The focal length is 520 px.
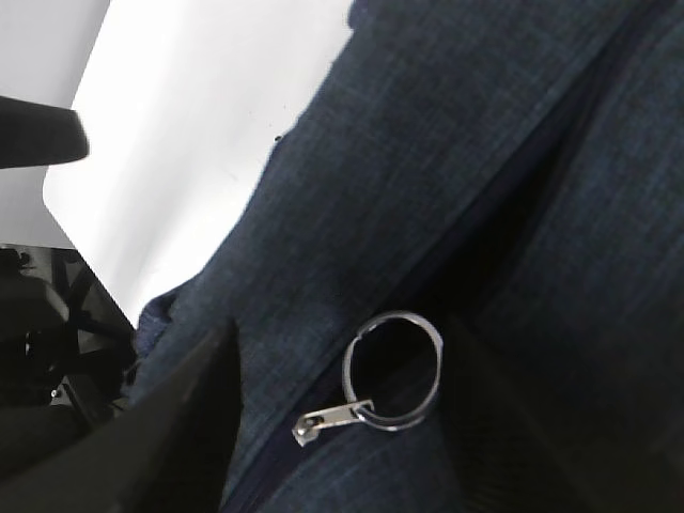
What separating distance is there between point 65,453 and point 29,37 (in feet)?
2.45

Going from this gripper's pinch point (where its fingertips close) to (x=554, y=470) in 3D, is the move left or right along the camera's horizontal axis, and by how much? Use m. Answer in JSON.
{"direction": "right", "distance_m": 0.027}

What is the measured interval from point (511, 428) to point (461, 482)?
33 mm

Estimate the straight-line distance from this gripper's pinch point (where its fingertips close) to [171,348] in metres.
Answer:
0.05

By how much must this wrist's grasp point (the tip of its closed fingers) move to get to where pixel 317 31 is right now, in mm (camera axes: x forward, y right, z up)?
(296, -20, 188)

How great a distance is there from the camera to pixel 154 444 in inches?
2.85

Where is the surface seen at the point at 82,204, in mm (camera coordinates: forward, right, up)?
(640, -317, 39)

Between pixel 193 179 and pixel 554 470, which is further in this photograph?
pixel 193 179

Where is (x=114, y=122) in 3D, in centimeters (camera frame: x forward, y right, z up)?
(61.4, -26.7, 13.3)

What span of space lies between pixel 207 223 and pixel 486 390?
413 mm

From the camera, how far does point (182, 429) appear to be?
0.08 m

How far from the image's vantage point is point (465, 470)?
0.333 feet

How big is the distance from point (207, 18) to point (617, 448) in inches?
21.22

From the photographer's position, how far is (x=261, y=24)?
1.529ft

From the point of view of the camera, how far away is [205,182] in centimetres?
48.4

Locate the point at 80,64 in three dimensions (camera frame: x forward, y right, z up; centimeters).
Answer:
(70.8, -35.3, 23.1)

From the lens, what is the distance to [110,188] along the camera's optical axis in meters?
0.60

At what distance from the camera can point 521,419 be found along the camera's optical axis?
0.259ft

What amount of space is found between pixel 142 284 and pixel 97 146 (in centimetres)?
21.0

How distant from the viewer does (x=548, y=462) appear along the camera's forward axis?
68 mm

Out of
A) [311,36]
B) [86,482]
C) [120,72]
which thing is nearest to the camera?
[86,482]

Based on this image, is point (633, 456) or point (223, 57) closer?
point (633, 456)

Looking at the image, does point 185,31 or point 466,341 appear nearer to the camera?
point 466,341

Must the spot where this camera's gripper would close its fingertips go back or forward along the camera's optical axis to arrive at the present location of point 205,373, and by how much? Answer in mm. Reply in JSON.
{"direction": "back", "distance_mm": 28}

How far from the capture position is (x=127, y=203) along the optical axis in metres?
0.57

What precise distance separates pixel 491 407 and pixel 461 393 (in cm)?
1.5

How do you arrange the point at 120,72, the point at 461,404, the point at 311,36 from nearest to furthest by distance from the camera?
the point at 461,404 → the point at 311,36 → the point at 120,72
